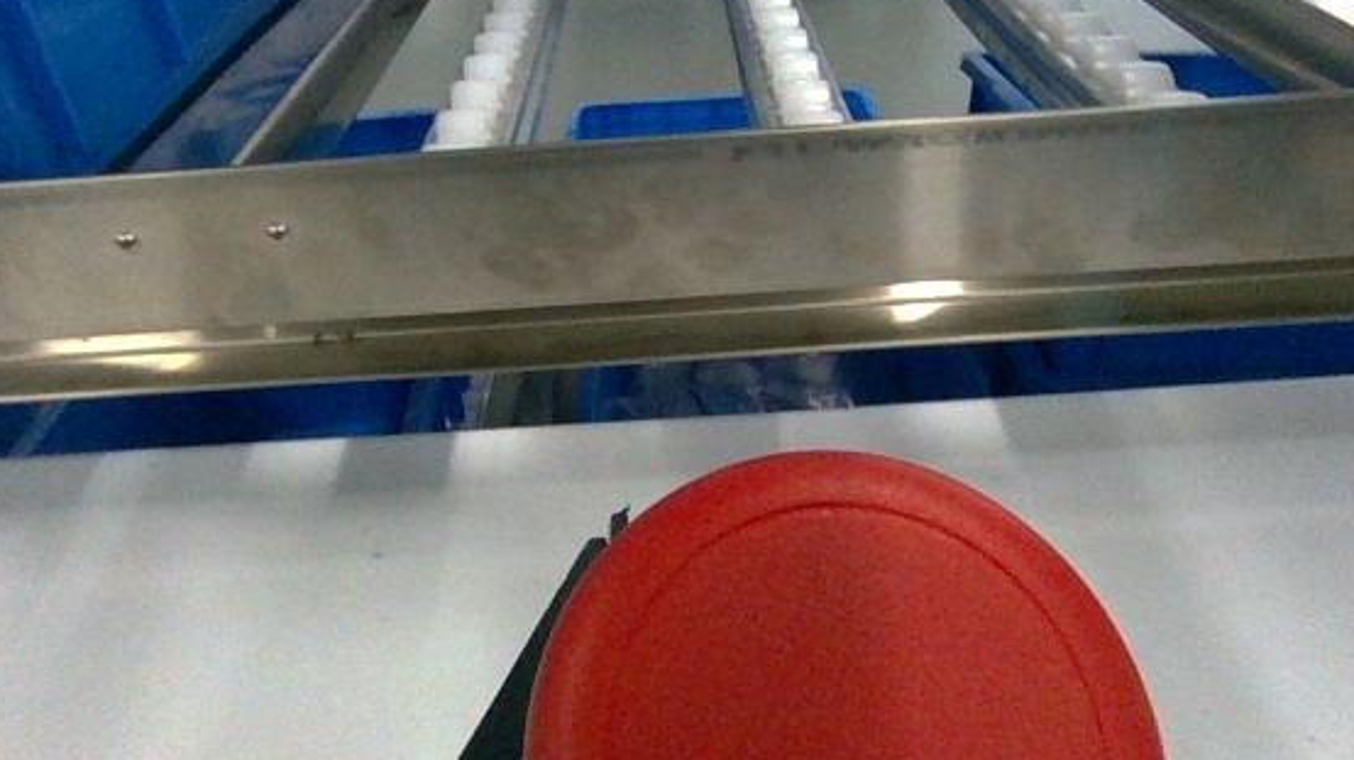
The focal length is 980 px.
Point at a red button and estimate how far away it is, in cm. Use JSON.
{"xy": [846, 714], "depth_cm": 6.3}
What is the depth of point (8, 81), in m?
0.355
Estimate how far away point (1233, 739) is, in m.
0.359
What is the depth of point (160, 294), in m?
0.373
